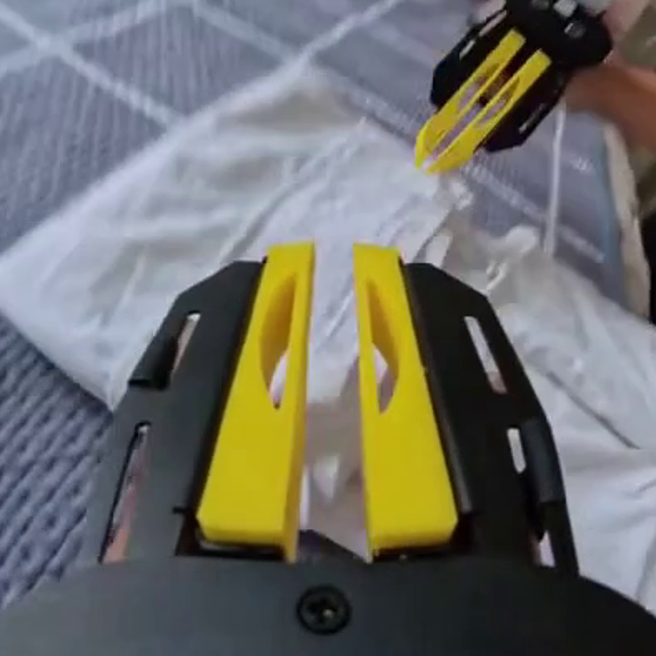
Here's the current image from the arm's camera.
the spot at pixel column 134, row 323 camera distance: 25 centimetres
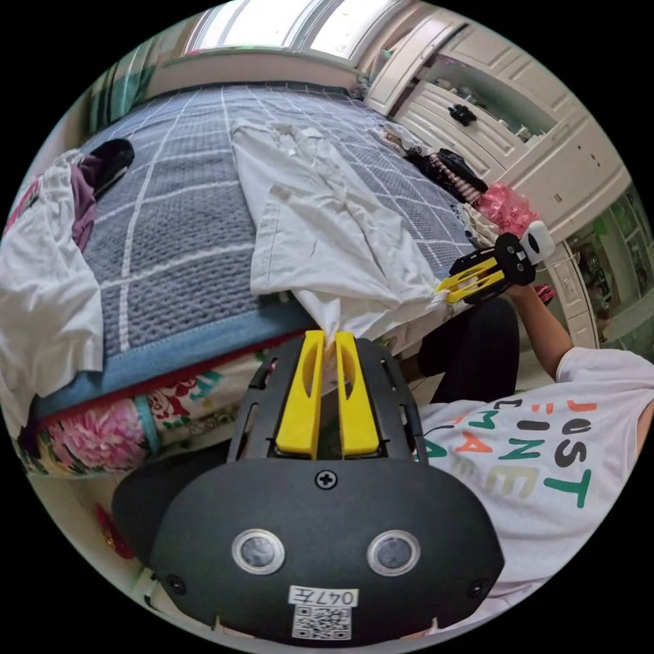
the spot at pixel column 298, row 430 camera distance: 7 centimetres
